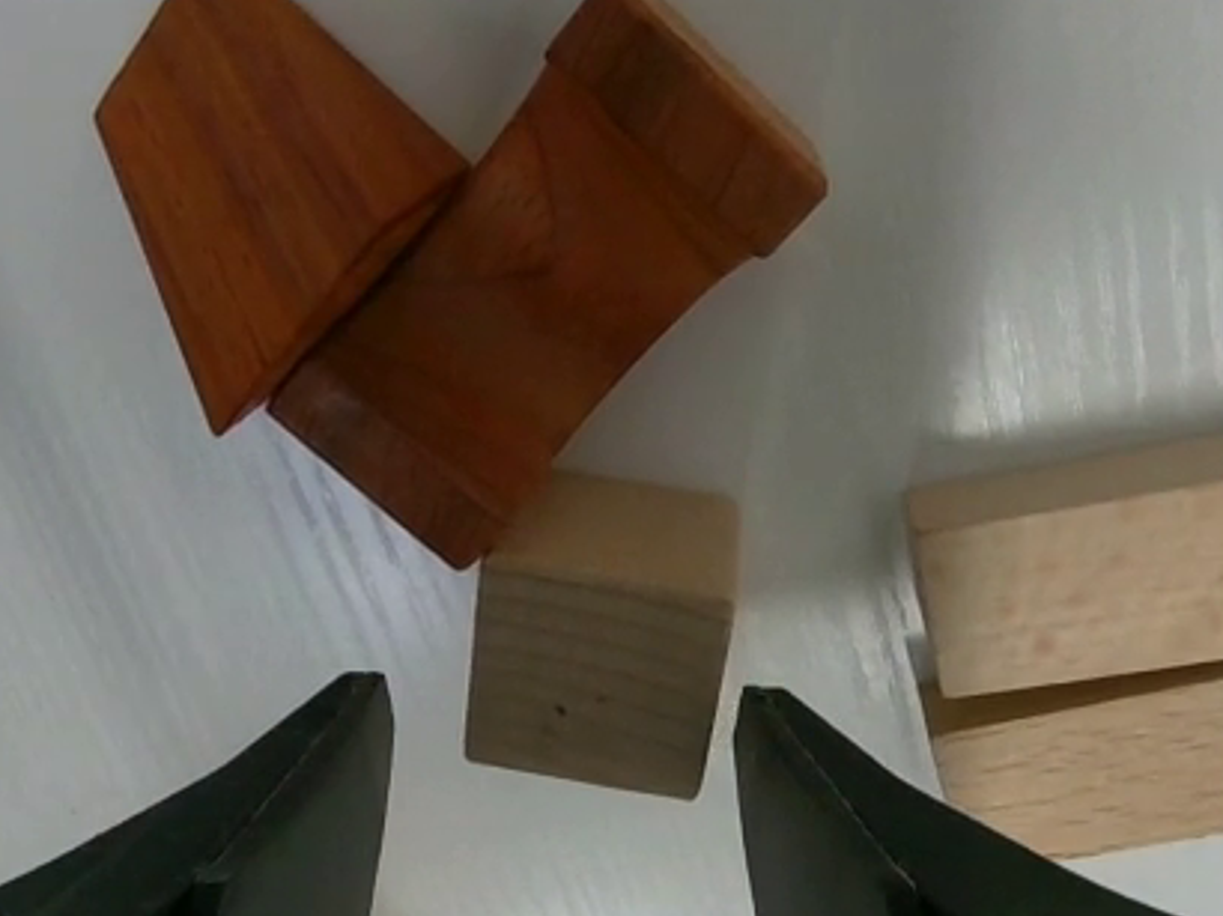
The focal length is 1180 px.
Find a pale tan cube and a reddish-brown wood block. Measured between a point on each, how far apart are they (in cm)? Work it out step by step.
Pale tan cube: pixel (607, 589), depth: about 13.5 cm
Reddish-brown wood block: pixel (642, 171), depth: about 12.6 cm
Gap in the image plane: about 4.5 cm
Depth gap = 13.5 - 12.6 = 0.9 cm
Distance = sqrt(gap in the image plane^2 + depth gap^2) = sqrt(4.5^2 + 0.9^2) = 4.6 cm
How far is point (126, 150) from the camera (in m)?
0.14
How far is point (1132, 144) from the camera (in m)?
0.13
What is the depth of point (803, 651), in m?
0.17
